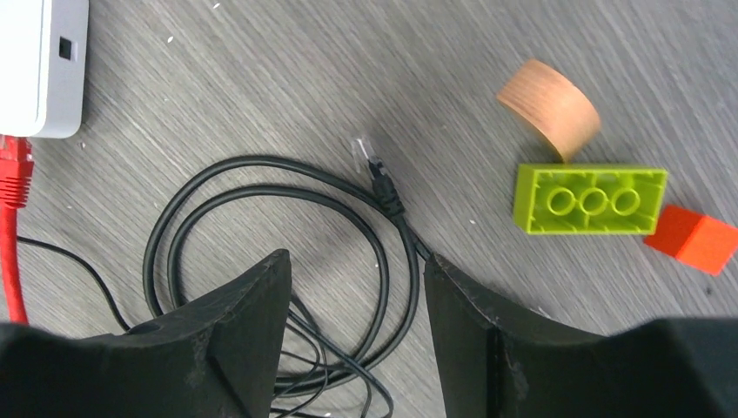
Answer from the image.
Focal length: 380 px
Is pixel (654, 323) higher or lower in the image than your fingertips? In the image, pixel (654, 323) appears lower than the fingertips.
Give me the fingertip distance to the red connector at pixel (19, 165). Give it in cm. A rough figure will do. My estimate: 16 centimeters.
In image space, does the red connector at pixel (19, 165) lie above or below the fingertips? In the image, the red connector at pixel (19, 165) is above the fingertips.
